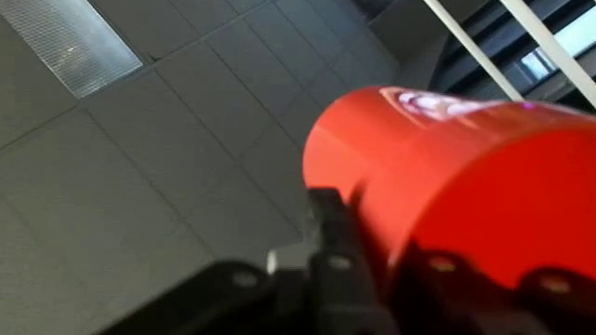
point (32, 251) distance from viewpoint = 2.0 meters
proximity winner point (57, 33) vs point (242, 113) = point (57, 33)
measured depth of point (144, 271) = 2.3 meters
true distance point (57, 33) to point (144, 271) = 1.1 meters
